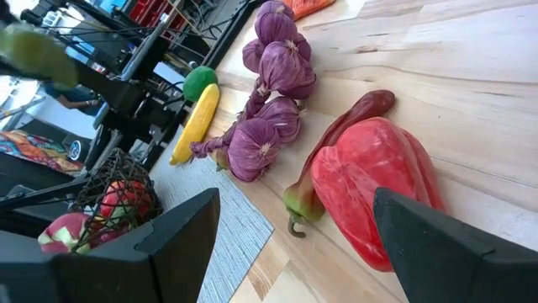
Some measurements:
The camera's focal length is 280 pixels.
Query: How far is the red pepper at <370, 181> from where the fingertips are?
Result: Around 4.4 centimeters.
